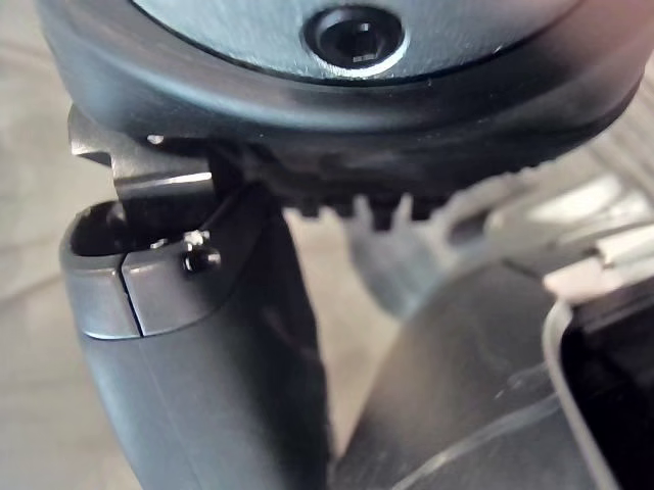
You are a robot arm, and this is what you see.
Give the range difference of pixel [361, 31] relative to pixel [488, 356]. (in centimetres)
approximately -7.0 cm
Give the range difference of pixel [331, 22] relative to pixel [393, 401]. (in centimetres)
approximately -10.8 cm
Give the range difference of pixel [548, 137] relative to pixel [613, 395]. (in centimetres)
approximately -2.8 cm
